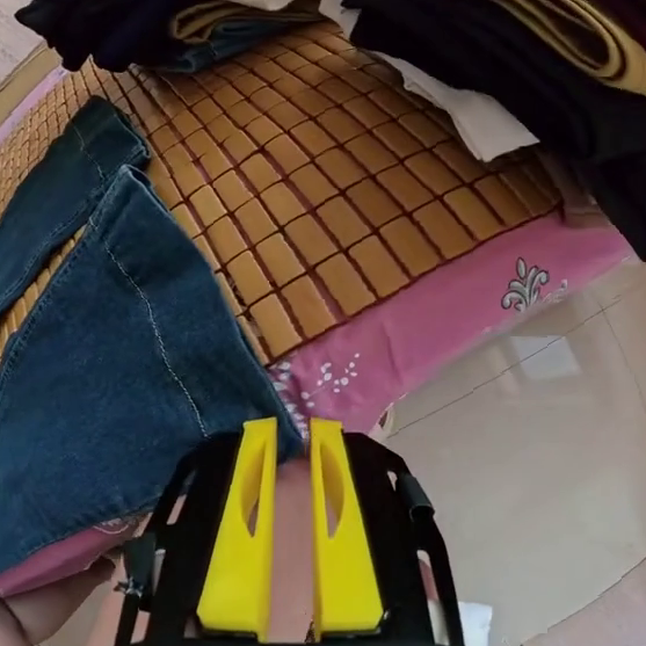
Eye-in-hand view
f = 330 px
depth reading for the spot at (153,428) = 0.201 m
the spot at (494,379) depth (from camera) = 0.656 m
the spot at (13,428) depth value = 0.226 m
the spot at (550,567) distance to camera = 0.501 m
deeper of the spot at (282,386) and the spot at (209,595) = the spot at (282,386)
the spot at (394,157) depth = 0.220 m
est. distance the spot at (282,386) to the spot at (494,379) = 0.609 m
